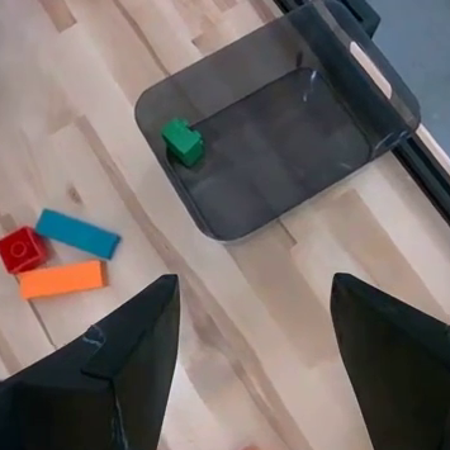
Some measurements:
In the robot's view, is the red cube at (20, 247) narrower than 2.2 cm? (Y/N) N.
Pretend the robot grabs the red cube at (20, 247) and brings it to the small green cube at (181, 138). Does the gripper carry it left or right in the frame? Right.
The small green cube at (181, 138) stays where it is. Does the blue block at (60, 227) need to move up or down in the image to get there? Up.
To put the small green cube at (181, 138) where the blue block at (60, 227) is, should it go right or left in the photo? Left.
With the small green cube at (181, 138) as the goal, is the required motion of the orange bar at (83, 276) to the left or to the right in the image? Right.
To bring the small green cube at (181, 138) over to the red cube at (20, 247), does the robot need to move it down or up in the image? Down.
